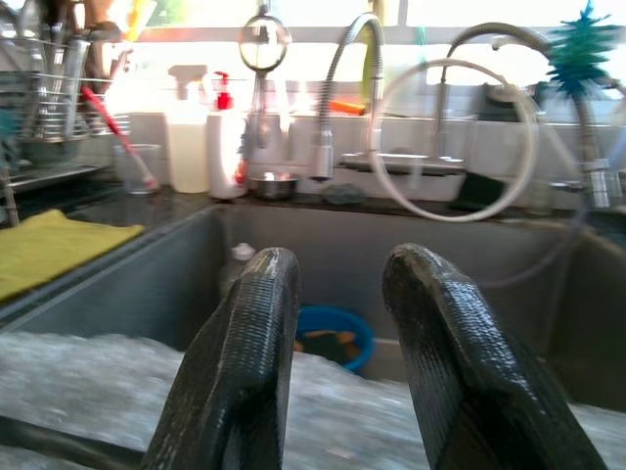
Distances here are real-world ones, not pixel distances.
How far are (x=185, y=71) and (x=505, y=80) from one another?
1.568 feet

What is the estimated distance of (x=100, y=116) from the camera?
59.6cm

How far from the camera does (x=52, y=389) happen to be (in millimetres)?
181

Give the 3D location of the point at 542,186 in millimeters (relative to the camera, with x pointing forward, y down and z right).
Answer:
(579, -68, 335)

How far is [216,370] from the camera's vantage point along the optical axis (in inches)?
2.29

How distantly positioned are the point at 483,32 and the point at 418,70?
0.09 metres

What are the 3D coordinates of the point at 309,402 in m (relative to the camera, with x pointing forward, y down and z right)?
(0.177, 0.077, -0.003)

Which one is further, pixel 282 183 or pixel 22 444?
pixel 282 183

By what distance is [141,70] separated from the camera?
26.59 inches

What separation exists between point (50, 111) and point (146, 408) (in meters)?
0.52

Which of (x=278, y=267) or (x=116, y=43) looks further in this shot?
(x=116, y=43)

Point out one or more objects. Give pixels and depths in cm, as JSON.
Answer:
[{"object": "dish rack", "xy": [44, 109], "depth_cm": 52.2}]

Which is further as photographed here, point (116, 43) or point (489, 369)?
point (116, 43)

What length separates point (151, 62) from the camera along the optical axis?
669 millimetres

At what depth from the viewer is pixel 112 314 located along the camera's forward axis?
1.259 feet

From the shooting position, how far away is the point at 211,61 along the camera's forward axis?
2.092 ft

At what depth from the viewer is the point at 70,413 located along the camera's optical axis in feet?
0.55
